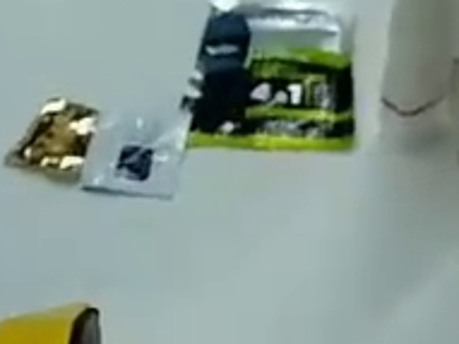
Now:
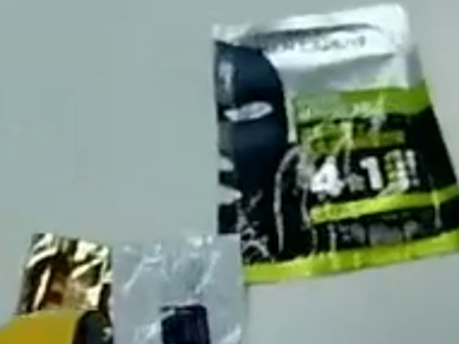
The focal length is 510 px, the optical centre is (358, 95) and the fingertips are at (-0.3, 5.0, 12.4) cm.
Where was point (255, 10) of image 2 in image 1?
out of view
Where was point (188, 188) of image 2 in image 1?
[163, 82]
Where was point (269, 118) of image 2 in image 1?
[234, 55]
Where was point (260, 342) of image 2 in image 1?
[188, 181]
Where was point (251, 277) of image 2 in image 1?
[191, 141]
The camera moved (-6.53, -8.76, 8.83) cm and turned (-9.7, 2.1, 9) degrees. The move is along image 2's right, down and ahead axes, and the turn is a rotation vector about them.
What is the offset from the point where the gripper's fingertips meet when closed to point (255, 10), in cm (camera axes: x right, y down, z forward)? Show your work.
In image 1: out of view, so can't triangulate
Depth ~ 31.9 cm
Right of the camera ~ -6.6 cm
Down from the camera ~ -5.4 cm
Offset = (right, down, depth) - fingertips = (-6.6, -5.4, 31.9) - (-0.3, 5.0, 12.4) = (-6.3, -10.4, 19.5) cm
Is that point where the fingertips would close? no
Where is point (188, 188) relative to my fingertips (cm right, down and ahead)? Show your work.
In image 1: (163, 82)
Lens distortion: large, but it mostly cancels out here
With the camera's turn undone = (163, 82) rotated by (9.7, -2.1, -9) degrees = (132, 27)
Parallax in y = 27 - 188 = -161 px
Pixels from centre = 27 - 95 = -68 px
Depth = (focal length * move down - pixels from centre * move ahead) / parallax = (510 * (-8.76) - (-68) * 8.83) / (-161) = (-4467.6 - (-600.44)) / (-161) = -3867.16 / (-161) = 24.0 cm
Right of the camera ~ -8.4 cm
Down from the camera ~ 4.6 cm
Offset = (right, down, depth) - fingertips = (-8.4, 4.6, 24.0) - (-0.3, 5.0, 12.4) = (-8.1, -0.4, 11.6) cm
Is that point where the fingertips would close? no
